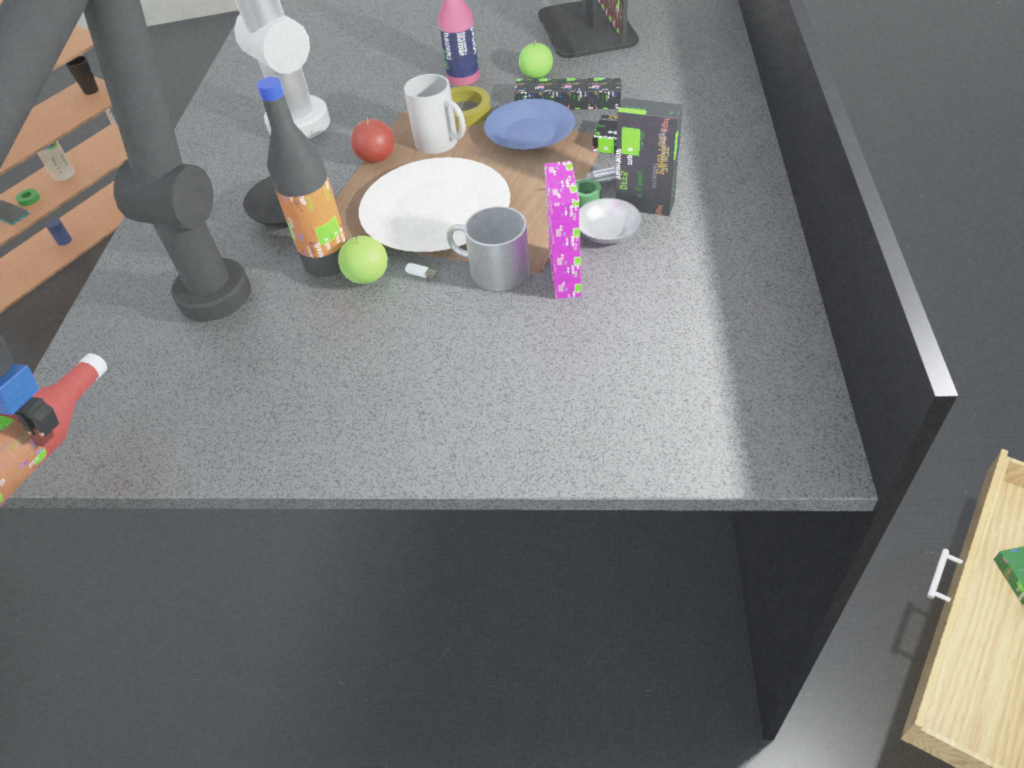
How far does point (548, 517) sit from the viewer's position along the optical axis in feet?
6.255

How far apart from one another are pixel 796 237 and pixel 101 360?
3.245 ft

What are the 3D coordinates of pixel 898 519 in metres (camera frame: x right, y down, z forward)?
(0.877, 0.307, 1.830)

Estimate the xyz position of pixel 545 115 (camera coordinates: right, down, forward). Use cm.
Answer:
(6.1, -48.9, 146.9)

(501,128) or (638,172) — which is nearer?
(638,172)

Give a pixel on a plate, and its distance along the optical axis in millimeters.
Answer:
(529, 124), 1461 millimeters

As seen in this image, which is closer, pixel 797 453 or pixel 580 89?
pixel 797 453

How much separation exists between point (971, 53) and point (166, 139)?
3.145 meters

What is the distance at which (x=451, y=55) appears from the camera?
5.049 feet

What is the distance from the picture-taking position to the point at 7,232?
249.9cm

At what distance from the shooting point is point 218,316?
3.910ft

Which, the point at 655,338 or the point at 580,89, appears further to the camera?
the point at 580,89

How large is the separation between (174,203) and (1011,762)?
4.987 feet

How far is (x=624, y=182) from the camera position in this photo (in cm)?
125.1

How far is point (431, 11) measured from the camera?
1800mm

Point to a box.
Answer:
(648,154)

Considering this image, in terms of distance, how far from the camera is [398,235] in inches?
50.17

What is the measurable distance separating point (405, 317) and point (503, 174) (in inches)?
14.16

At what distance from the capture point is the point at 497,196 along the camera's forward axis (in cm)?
131.6
